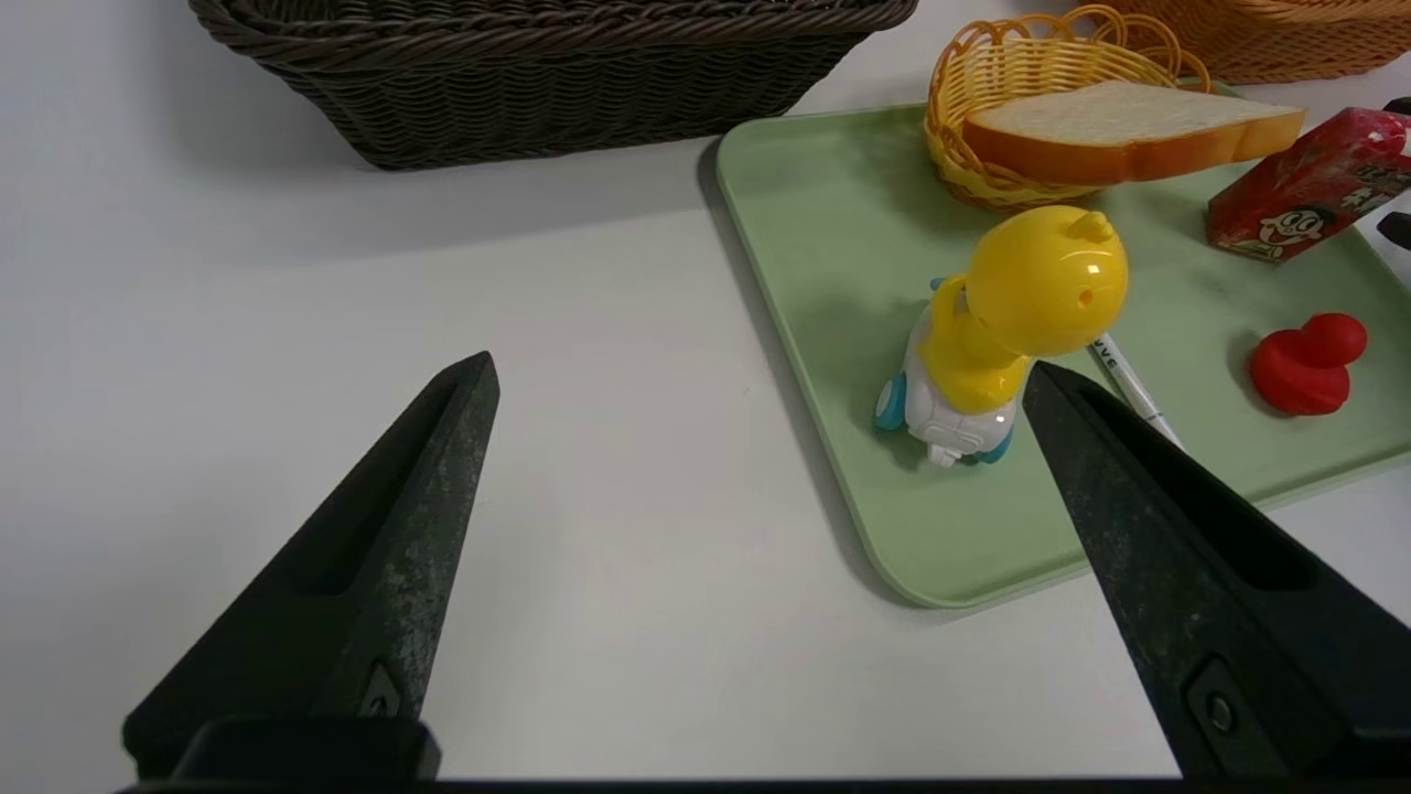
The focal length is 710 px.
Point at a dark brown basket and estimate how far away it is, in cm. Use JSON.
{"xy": [453, 81], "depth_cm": 28.7}
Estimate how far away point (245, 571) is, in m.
0.259
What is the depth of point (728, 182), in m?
0.362
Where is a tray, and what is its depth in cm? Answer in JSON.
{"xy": [854, 224], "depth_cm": 37.9}
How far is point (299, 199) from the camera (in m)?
0.335
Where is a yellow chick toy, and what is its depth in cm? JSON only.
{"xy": [1021, 310], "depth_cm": 24.3}
